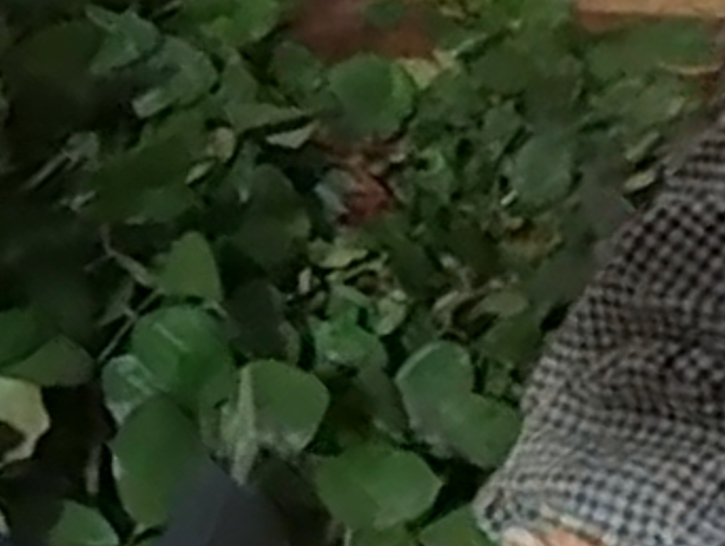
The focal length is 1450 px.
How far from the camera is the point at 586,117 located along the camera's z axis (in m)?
0.816

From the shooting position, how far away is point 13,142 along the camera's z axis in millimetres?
634

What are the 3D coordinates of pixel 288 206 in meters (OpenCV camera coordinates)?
(-0.035, -0.031, 0.688)

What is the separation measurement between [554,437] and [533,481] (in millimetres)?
17

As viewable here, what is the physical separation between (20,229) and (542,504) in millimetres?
305

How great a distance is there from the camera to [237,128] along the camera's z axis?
67.5cm

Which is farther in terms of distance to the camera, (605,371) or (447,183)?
(447,183)

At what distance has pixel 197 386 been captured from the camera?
1.849 ft

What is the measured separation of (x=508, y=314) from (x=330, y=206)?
0.154 metres

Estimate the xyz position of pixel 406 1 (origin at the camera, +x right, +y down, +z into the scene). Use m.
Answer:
(0.035, -0.227, 1.268)

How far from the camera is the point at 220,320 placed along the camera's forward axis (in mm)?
576

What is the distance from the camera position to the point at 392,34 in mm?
1280

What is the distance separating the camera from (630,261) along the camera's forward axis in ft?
1.308

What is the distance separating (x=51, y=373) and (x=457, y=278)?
0.967ft

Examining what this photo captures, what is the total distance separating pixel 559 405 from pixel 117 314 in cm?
22.1

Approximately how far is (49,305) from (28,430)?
3.05 inches

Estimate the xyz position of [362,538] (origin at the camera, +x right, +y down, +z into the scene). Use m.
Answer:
(0.000, 0.094, 0.515)

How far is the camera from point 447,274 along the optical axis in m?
0.765

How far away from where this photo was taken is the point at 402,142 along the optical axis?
849 mm

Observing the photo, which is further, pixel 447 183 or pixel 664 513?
pixel 447 183

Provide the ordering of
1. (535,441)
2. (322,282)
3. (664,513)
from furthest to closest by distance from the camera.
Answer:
1. (322,282)
2. (535,441)
3. (664,513)

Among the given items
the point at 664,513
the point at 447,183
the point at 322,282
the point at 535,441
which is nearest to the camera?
the point at 664,513

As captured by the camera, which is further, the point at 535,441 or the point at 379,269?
the point at 379,269
